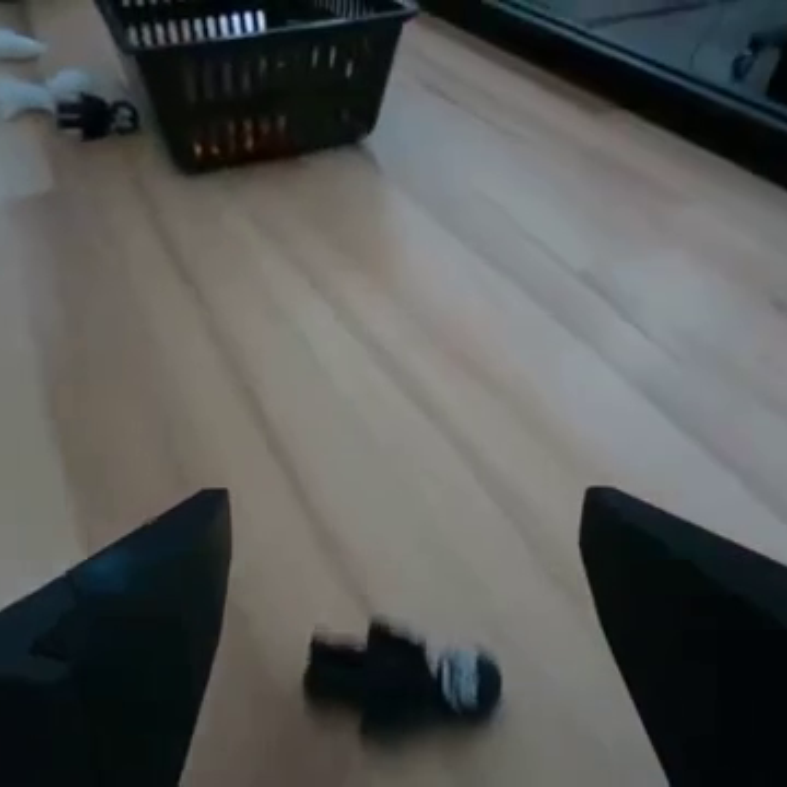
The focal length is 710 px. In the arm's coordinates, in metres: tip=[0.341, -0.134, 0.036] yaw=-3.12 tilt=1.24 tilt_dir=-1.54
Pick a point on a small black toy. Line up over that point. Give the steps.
Small black toy: at (416, 689)
Where the gripper would land: (388, 658)
Error right in the picture ≈ 0.005 m
Error up in the picture ≈ -0.006 m
Picture right, in the arm's axes = (cos(yaw), sin(yaw)) = (cos(-3.12), sin(-3.12)) = (-1.000, -0.022)
Picture up, in the arm's axes = (-sin(yaw), cos(yaw)) = (0.022, -1.000)
Move = error right × picture right + error up × picture up = 0.005 × (-1.000, -0.022) + (-0.006) × (0.022, -1.000) = (-0.005, 0.006) m
New position = tip + move = (0.341, -0.134) + (-0.005, 0.006) = (0.336, -0.128) m
Length of the move = √((-0.005)² + 0.006²) = 0.008 m
Lined up before moving (within 0.02 m)? 0.008 < 0.02, so yes
